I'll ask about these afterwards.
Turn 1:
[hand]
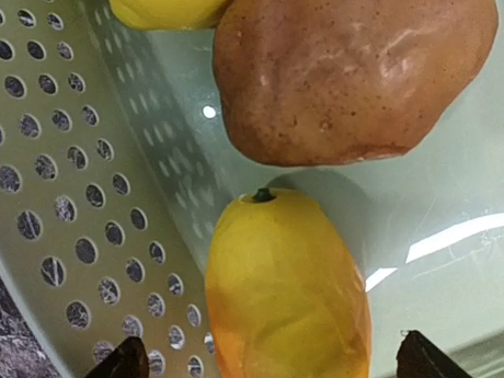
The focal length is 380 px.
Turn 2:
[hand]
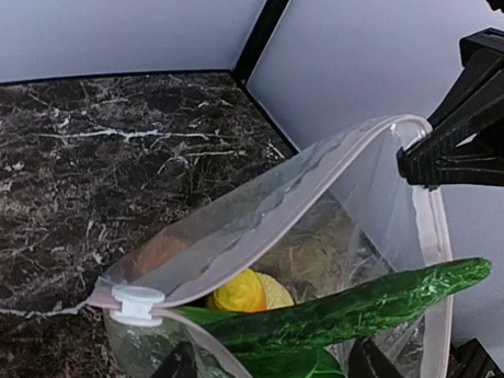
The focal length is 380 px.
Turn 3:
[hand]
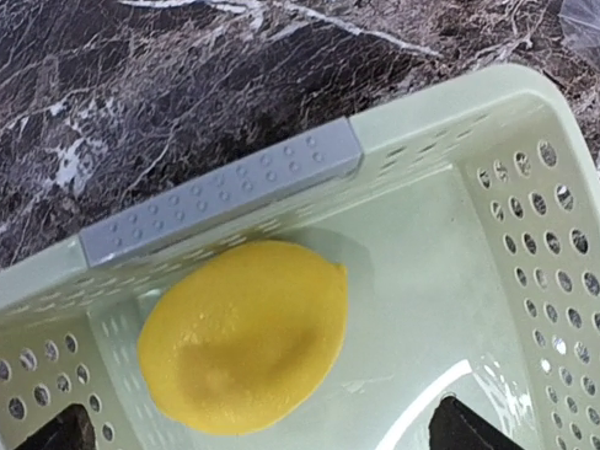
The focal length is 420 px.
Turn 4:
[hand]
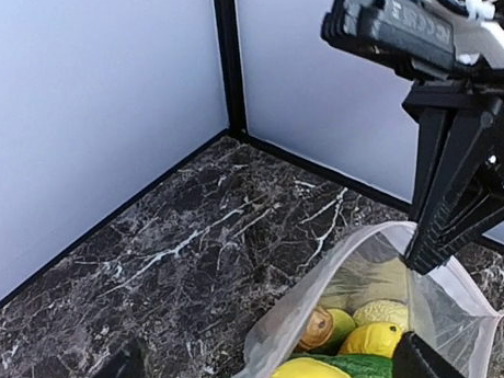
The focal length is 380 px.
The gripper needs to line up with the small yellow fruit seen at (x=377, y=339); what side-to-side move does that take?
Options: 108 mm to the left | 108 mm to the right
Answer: 108 mm to the right
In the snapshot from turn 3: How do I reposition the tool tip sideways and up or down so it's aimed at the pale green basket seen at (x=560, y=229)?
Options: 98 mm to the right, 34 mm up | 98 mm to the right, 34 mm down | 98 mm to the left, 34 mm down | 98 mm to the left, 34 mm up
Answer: 98 mm to the right, 34 mm up
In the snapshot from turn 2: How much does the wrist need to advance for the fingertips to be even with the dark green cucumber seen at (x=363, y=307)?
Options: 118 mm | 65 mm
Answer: 65 mm
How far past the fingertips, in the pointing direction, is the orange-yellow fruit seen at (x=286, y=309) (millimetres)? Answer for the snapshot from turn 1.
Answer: 6 mm
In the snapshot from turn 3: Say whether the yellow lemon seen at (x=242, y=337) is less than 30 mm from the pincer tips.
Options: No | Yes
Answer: No
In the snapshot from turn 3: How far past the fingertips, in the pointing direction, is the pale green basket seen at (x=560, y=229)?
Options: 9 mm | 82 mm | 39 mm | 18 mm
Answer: 39 mm
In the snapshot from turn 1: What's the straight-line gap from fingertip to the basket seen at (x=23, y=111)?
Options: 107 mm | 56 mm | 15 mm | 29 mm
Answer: 107 mm
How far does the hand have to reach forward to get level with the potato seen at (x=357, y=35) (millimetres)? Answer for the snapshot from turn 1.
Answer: 16 mm
